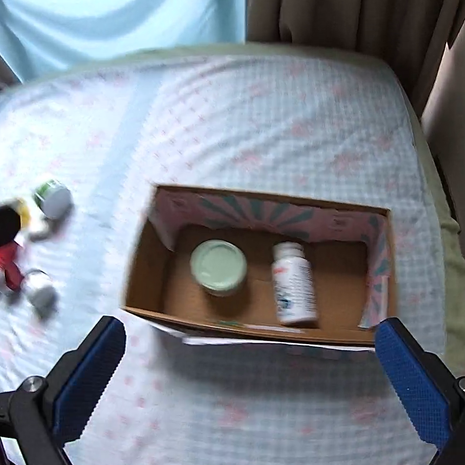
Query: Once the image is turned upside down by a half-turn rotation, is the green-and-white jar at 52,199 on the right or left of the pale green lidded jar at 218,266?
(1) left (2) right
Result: 2
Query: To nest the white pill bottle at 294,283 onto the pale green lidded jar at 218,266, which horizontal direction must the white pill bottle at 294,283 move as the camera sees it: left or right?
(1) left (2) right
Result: 1
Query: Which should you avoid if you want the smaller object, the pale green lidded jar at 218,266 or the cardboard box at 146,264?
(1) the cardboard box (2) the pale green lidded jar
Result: 1
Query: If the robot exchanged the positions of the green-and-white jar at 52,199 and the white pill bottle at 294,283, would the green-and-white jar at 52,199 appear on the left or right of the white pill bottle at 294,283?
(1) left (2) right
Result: 2
